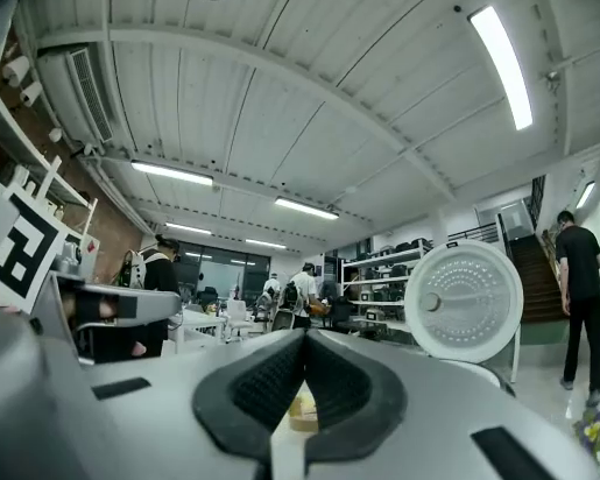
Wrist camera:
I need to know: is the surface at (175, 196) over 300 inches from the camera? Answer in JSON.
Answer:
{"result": false}
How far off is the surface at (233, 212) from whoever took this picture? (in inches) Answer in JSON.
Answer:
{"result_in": 155.1}
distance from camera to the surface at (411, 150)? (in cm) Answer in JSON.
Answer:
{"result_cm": 169.8}
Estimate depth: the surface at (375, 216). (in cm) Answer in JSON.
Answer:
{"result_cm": 365.0}
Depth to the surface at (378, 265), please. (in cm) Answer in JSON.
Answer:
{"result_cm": 348.5}
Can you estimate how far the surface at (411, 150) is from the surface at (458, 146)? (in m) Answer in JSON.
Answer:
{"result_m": 0.719}
